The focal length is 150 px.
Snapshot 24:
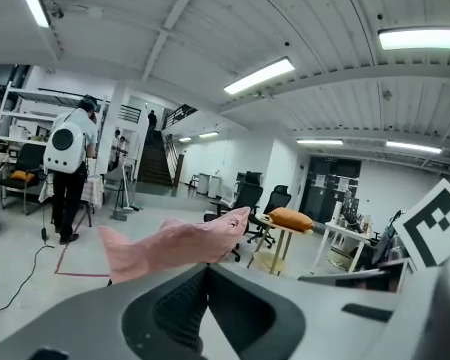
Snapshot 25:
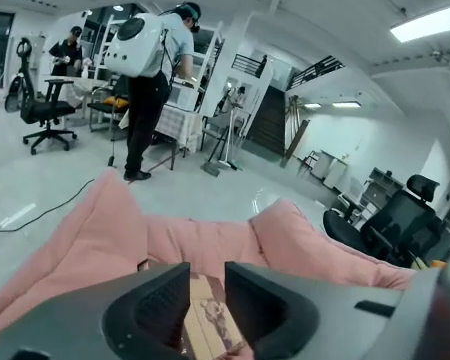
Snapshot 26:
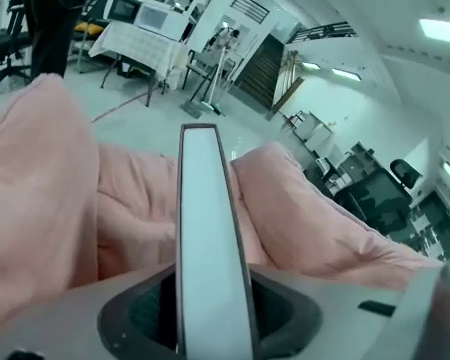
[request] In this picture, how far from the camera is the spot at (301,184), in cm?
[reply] 36 centimeters
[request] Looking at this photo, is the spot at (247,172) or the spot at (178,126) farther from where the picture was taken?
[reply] the spot at (178,126)
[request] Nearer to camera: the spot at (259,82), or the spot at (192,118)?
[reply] the spot at (192,118)
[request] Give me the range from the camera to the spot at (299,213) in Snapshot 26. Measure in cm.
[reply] 32 centimeters
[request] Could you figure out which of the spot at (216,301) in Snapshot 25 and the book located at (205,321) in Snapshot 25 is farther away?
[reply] the spot at (216,301) in Snapshot 25
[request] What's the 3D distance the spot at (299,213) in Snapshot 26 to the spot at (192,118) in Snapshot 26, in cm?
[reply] 164 centimeters
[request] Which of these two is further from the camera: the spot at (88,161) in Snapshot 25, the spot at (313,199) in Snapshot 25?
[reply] the spot at (313,199) in Snapshot 25
